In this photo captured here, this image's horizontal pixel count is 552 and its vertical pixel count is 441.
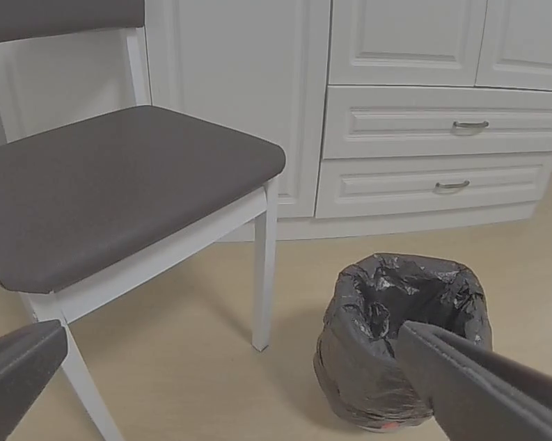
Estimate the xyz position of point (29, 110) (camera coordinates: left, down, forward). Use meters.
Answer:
(0.579, -0.241, 0.698)

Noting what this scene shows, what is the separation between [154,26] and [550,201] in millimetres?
1502

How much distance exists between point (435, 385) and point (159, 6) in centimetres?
77.0

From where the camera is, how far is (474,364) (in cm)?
7.3

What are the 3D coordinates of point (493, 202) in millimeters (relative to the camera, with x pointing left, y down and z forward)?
(-680, -34, 1059)

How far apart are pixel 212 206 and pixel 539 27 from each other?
0.975 m

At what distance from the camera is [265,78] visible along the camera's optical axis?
2.461ft

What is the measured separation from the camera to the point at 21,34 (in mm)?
432

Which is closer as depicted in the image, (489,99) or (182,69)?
(182,69)

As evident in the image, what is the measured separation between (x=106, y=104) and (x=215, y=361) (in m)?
0.601

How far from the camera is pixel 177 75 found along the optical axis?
0.718 meters

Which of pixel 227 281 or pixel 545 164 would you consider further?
pixel 545 164

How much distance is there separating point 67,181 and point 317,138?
60.0 centimetres

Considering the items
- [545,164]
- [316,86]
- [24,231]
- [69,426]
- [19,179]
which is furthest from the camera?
[545,164]

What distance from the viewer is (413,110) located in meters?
0.833

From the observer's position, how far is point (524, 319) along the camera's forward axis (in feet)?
2.620

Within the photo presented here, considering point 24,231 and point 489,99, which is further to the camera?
point 489,99

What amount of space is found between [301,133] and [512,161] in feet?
2.178

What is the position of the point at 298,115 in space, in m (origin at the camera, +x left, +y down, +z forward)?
(-0.056, -0.241, 0.811)

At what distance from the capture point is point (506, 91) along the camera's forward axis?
0.834 metres

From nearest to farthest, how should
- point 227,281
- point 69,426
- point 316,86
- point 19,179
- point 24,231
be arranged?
point 24,231 → point 19,179 → point 69,426 → point 316,86 → point 227,281

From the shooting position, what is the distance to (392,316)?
600mm

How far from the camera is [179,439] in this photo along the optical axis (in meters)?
0.568
